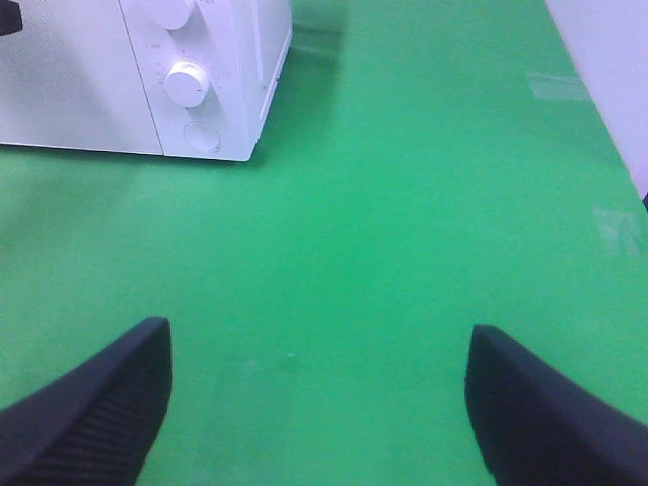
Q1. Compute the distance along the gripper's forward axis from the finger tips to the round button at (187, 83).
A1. 35.7 cm

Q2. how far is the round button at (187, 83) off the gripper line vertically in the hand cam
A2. Up: 2.9 cm

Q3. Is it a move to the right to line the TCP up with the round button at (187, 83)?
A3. No

